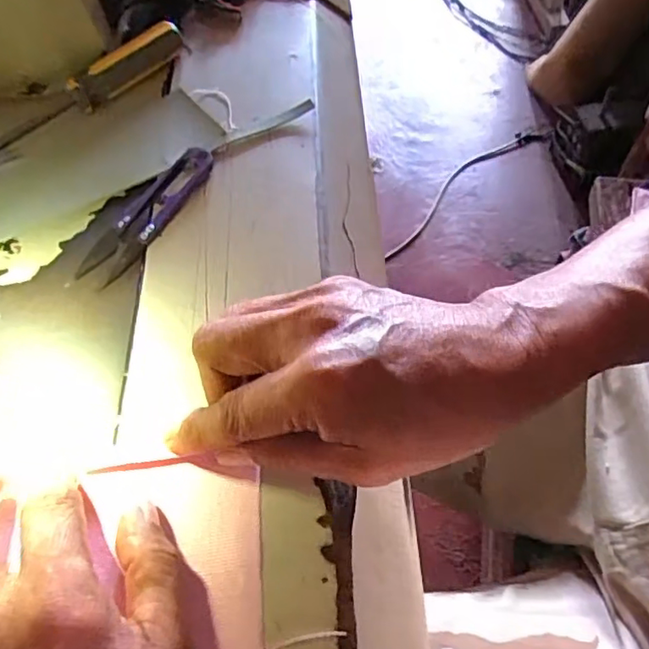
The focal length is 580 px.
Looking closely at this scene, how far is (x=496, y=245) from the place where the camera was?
1271mm

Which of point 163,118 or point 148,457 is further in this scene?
point 163,118

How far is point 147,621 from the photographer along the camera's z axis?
0.188 m

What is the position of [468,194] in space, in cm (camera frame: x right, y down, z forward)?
(34.0, -30.6, 136.5)

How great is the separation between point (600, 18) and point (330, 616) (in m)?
1.429

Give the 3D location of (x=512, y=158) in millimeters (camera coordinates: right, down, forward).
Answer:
(459, -407, 1416)

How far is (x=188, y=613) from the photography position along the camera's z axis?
208 mm

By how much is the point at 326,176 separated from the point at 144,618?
243mm

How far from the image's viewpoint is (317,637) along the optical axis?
20.5 cm

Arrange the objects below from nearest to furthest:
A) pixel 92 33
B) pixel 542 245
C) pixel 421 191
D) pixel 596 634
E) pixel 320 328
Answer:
1. pixel 320 328
2. pixel 596 634
3. pixel 92 33
4. pixel 542 245
5. pixel 421 191

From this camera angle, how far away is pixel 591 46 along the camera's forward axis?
4.360 feet

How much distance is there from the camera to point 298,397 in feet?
0.619

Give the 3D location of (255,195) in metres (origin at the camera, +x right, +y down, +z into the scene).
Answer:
(-0.038, -0.072, 0.321)

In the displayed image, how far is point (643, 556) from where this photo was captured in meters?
0.328

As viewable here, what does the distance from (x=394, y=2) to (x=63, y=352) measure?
190.9 centimetres

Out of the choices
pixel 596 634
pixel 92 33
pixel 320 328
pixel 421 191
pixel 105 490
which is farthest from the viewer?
pixel 421 191

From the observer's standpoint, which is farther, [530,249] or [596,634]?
[530,249]

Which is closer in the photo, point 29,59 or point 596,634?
point 596,634

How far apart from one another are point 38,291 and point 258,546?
0.175 m

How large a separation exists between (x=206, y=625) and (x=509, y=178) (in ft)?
4.446

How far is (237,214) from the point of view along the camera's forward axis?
12.30 inches

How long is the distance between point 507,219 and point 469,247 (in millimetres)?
123

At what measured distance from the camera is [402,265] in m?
1.220
